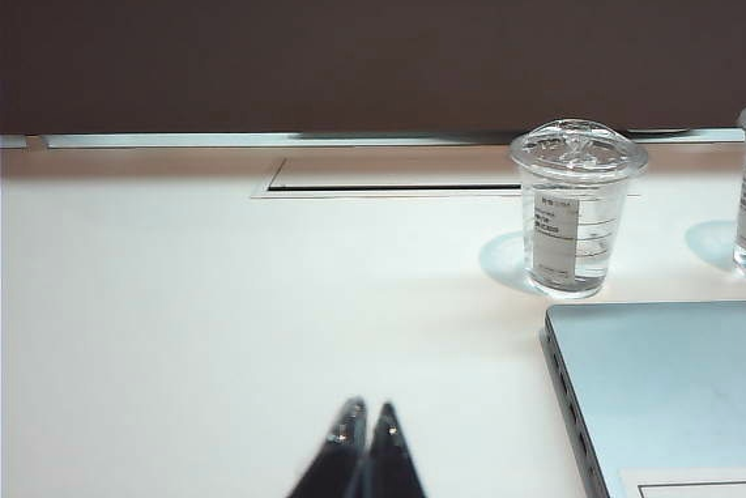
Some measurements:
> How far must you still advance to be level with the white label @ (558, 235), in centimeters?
27.9 cm
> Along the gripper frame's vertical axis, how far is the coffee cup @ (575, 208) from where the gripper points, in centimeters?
12.7 cm down
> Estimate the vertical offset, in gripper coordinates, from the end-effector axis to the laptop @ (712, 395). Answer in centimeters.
17.7 cm down
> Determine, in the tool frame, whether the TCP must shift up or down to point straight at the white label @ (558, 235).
down
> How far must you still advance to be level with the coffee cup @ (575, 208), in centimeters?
27.7 cm
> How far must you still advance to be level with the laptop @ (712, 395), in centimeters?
16.5 cm
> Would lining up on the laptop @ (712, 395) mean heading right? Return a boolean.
true
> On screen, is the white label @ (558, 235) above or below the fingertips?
above
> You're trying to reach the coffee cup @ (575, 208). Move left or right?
right
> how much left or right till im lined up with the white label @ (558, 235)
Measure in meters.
0.096 m right
